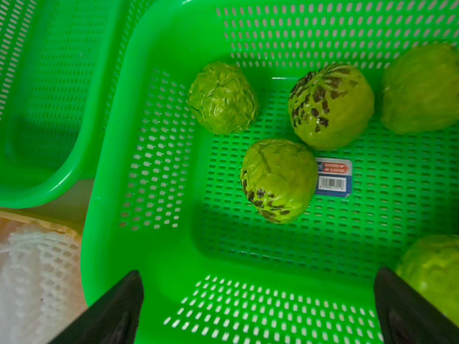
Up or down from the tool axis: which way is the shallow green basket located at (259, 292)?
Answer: down
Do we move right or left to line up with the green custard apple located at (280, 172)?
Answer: right
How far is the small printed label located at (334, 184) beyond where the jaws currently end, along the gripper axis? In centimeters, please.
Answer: 13.3 cm
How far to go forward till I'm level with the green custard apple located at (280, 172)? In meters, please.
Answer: 0.093 m
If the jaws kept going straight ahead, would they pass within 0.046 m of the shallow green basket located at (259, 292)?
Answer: no
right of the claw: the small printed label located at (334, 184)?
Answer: yes
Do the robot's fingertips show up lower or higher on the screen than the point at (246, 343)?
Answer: higher
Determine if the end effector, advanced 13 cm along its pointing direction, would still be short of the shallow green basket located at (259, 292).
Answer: no
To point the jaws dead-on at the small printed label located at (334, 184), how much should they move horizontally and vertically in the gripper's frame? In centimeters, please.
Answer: right 7.8 cm, then down 4.2 cm
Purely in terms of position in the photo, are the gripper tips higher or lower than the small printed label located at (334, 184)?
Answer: lower
